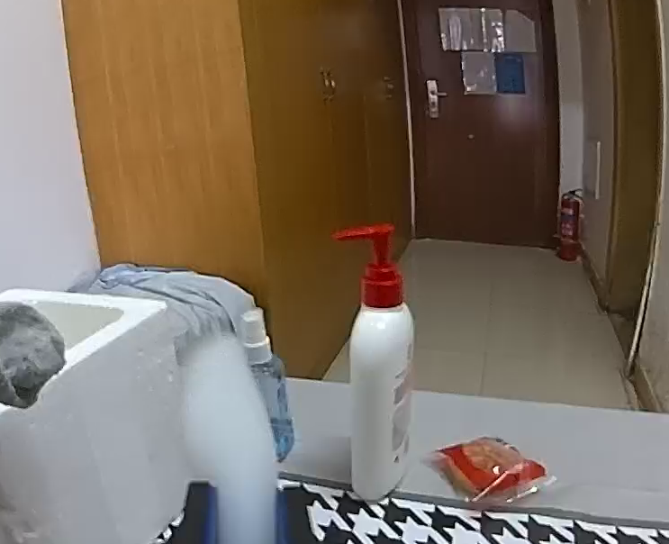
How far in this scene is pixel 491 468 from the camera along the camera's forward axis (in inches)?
15.14

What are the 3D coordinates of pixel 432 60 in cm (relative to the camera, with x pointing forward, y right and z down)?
(355.6, 70.1, -144.8)

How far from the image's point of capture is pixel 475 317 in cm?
261.7

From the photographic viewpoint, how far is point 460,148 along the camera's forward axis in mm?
3689

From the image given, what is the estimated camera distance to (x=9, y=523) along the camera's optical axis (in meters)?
0.228

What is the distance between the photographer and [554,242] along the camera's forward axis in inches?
144.90

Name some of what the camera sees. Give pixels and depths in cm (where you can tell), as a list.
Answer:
- red snack packet (491, 466): 38.6 cm
- white pump bottle (379, 394): 36.3 cm
- small spray bottle (266, 376)
- white foam tube (230, 448): 11.9 cm
- box (55, 457): 25.9 cm

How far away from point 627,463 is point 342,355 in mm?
1898

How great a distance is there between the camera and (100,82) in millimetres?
1487

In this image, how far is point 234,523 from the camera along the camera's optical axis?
110 millimetres

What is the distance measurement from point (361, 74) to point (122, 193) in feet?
4.573

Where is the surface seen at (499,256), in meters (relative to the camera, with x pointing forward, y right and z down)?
(3.541, 1.088, -0.126)

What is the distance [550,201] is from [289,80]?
2.528 m

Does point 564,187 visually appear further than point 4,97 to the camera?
Yes

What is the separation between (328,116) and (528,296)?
150.1cm

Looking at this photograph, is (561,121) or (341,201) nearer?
(341,201)

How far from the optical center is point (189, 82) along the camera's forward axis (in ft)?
4.651

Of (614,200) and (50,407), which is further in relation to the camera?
(614,200)
